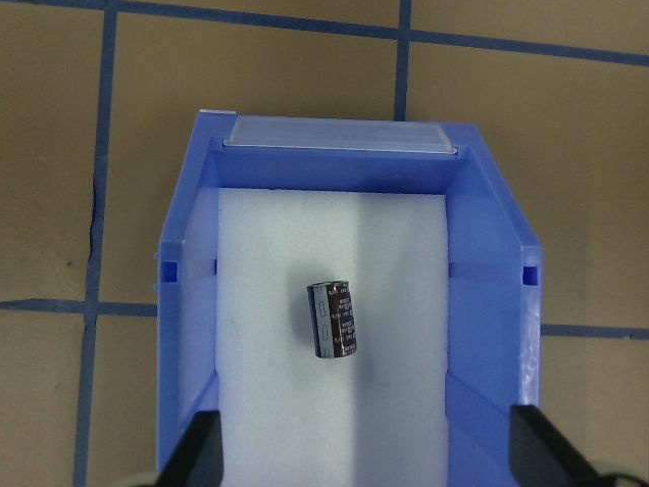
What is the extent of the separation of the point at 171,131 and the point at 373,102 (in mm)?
165

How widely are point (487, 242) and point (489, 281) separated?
25 mm

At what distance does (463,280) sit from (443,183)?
0.245 ft

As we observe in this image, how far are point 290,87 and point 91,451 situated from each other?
328mm

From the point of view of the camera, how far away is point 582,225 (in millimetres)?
401

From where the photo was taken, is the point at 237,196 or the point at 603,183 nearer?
the point at 237,196

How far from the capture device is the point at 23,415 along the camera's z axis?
36.5cm

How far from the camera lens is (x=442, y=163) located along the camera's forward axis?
33.5 cm

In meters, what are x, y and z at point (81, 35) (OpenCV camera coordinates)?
(-0.193, -0.165, 0.373)

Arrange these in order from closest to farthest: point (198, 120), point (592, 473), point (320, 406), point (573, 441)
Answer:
point (592, 473) < point (198, 120) < point (320, 406) < point (573, 441)

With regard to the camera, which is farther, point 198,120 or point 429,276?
point 429,276

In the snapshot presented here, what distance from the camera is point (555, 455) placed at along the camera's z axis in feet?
0.379

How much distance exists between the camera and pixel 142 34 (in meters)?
0.376

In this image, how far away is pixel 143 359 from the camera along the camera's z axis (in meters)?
0.371

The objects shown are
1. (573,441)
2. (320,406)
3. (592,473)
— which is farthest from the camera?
(573,441)

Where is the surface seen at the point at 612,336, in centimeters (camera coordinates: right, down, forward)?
(24.8, 8.0, 40.2)

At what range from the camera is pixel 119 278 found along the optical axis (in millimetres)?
372

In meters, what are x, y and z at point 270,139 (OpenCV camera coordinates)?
(-0.037, -0.071, 0.323)

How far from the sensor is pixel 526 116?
0.399 m

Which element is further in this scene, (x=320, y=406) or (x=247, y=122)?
(x=320, y=406)

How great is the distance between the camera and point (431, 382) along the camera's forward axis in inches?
14.40

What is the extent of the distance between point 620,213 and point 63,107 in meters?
0.470
